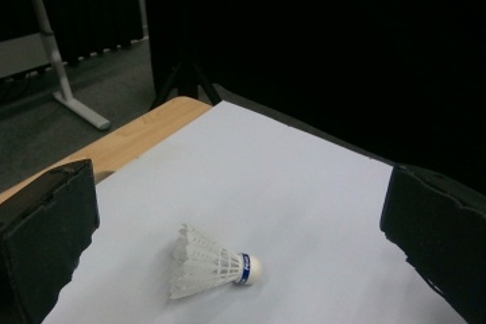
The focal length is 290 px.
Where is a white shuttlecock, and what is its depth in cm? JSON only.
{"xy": [213, 265], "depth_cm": 23.6}
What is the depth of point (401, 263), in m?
0.287
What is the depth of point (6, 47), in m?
1.365
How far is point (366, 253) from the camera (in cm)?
29.5
